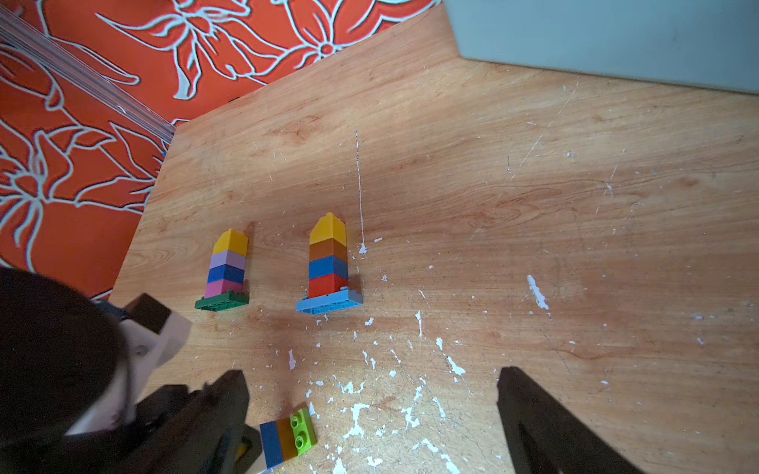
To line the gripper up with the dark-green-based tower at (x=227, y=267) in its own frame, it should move 7.8 in to the left and 4.6 in down.
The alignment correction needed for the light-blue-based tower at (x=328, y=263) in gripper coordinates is 1.9 in to the left and 2.8 in down.
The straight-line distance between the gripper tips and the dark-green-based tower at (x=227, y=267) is 13.2 in.
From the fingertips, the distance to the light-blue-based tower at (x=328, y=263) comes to 7.9 in.
